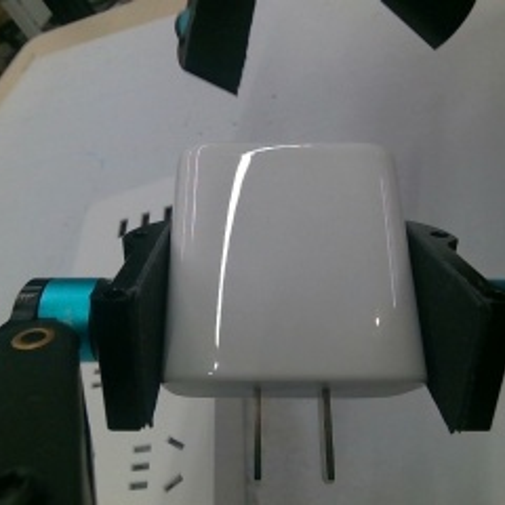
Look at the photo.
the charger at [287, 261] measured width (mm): 48
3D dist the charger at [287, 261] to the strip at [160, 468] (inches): 4.5
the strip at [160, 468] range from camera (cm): 16.7
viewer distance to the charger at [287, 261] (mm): 92
